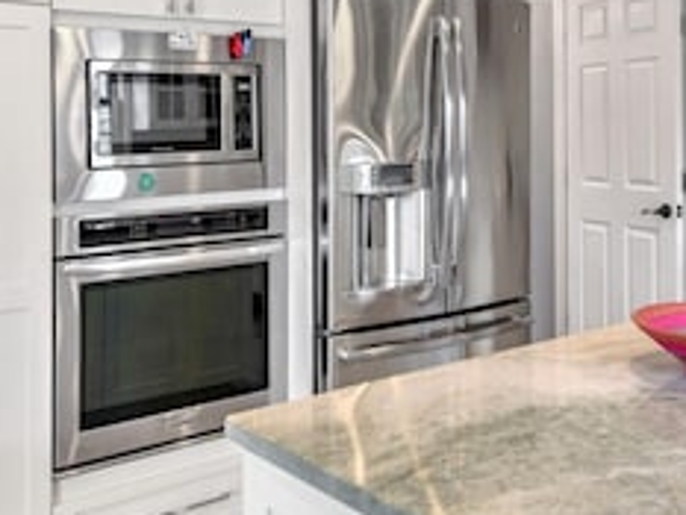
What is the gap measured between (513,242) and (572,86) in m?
1.53

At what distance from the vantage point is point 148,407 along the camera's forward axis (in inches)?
104

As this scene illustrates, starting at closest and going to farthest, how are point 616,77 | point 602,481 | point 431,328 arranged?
point 602,481
point 431,328
point 616,77

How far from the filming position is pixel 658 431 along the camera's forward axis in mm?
1190

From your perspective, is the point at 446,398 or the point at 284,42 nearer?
the point at 446,398

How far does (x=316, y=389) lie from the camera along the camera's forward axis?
2.81 meters

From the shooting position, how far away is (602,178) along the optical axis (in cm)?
423

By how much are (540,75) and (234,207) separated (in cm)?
249

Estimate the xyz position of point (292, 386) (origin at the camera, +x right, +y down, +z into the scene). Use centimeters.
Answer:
(-16, 41, 283)

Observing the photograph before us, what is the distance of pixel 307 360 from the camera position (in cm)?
280

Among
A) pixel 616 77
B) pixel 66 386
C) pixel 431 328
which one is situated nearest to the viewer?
pixel 66 386

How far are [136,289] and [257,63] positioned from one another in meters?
0.80

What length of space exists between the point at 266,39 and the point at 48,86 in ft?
2.33

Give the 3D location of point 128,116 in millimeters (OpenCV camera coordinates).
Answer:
(-623, -414, 2499)

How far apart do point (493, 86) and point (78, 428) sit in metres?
1.74

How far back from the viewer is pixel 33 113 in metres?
2.34

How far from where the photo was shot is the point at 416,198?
288cm

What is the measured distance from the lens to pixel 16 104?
7.60ft

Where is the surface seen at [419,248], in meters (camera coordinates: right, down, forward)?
(0.25, -0.04, 2.91)

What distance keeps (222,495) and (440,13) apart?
1.71m

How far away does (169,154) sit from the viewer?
2566 mm

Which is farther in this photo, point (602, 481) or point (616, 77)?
point (616, 77)

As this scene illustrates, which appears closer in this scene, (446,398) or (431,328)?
(446,398)
